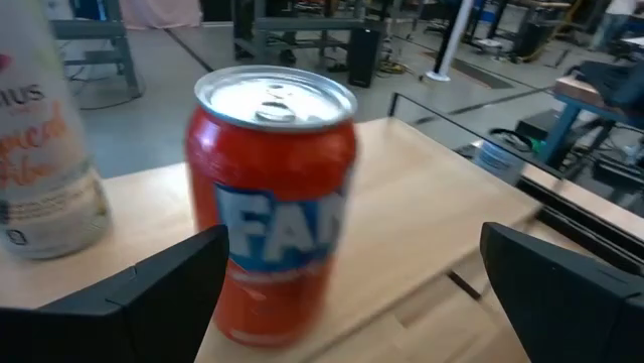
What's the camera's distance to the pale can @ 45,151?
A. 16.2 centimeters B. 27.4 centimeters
A.

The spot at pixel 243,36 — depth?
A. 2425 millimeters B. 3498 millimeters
B.

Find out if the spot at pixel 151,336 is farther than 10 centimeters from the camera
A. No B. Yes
A.

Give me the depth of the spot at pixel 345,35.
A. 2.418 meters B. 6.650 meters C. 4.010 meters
C.

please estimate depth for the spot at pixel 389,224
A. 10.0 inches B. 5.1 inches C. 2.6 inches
A.

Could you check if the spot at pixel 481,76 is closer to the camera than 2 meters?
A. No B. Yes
A.

